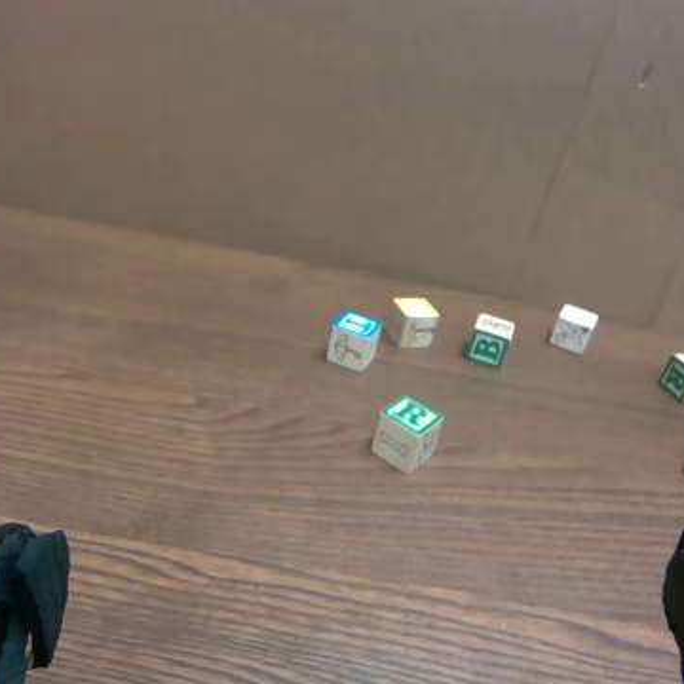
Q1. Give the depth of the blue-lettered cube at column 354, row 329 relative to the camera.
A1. 45.0 centimeters

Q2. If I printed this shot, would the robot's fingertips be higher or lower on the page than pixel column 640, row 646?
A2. higher

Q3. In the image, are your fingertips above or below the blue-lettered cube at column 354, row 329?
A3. below

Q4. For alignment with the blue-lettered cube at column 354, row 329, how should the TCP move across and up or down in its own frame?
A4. right: 0.9 centimeters, down: 11.6 centimeters

